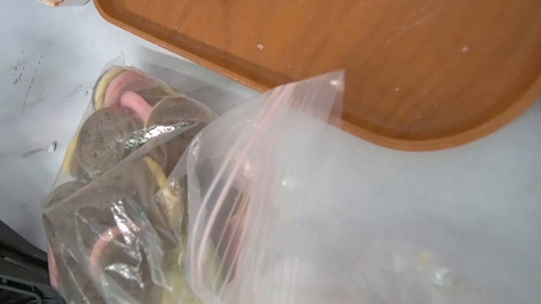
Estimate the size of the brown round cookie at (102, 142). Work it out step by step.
Real size ≈ 3.2 cm
Edge pixels: (86, 178), (118, 109)
Size in the image = sqrt((118 - 86)^2 + (178 - 109)^2) = 76 px
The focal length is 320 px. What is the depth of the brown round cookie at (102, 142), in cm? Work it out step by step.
Distance from the camera = focal length * real size / size in the image = 320 * 3.2 / 76 = 13.5 cm
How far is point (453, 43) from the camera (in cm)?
10.9
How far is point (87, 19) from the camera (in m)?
0.216
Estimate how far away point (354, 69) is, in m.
0.125
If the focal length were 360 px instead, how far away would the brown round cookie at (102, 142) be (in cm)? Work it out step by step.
Distance from the camera = focal length * real size / size in the image = 360 * 3.2 / 76 = 15.2 cm
